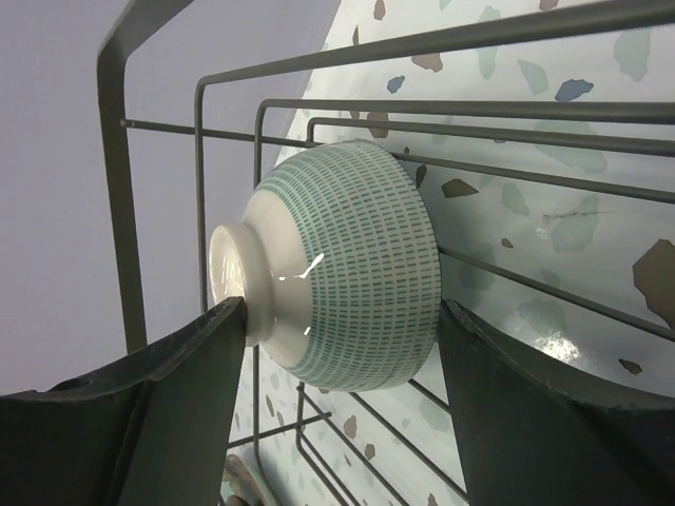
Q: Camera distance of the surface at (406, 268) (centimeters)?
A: Approximately 13.0 cm.
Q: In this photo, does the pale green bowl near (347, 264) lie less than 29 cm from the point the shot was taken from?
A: Yes.
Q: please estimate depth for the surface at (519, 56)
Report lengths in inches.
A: Approximately 5.6 in.
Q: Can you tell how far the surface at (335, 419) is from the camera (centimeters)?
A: Approximately 27.7 cm.
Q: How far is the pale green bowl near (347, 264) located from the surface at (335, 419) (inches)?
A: Approximately 7.2 in.
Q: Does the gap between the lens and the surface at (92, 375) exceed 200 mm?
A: No.
